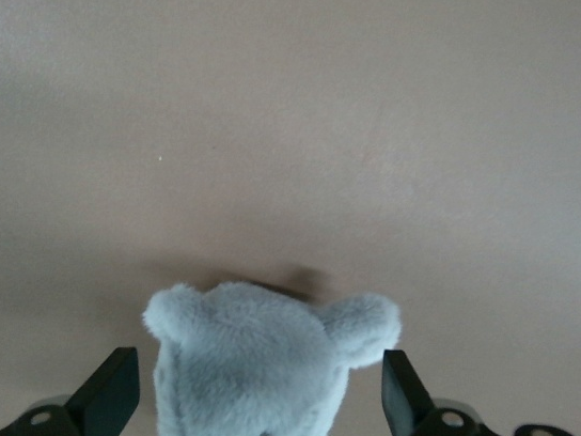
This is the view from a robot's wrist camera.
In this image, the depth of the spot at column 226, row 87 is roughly 19 centimeters.
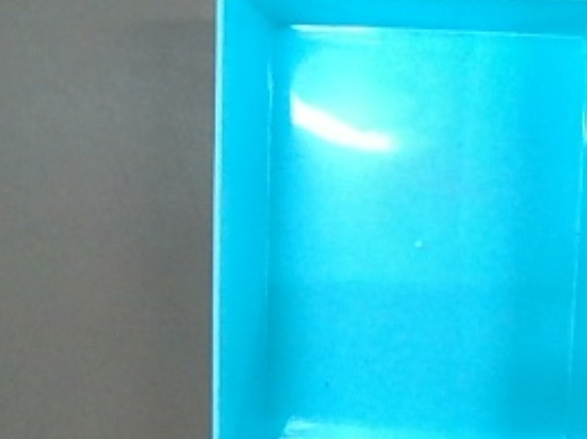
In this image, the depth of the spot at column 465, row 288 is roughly 61 centimeters.
